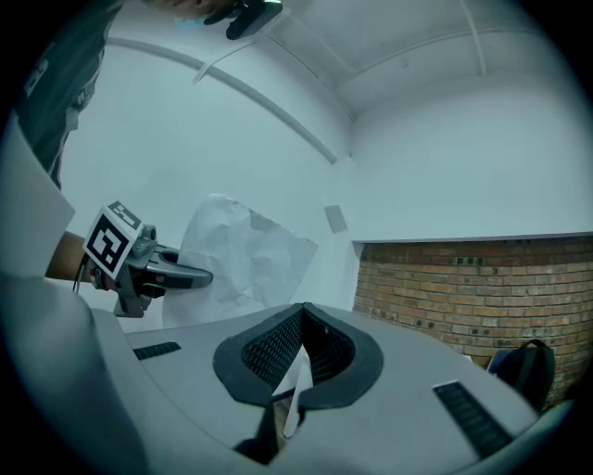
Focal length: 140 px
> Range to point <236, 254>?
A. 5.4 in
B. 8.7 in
B
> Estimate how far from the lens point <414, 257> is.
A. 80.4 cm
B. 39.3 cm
A
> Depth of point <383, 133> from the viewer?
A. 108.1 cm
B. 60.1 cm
A
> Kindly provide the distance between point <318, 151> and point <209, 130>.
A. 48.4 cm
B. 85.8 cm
B
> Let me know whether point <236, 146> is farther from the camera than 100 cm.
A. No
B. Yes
A
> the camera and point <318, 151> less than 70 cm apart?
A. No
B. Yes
A
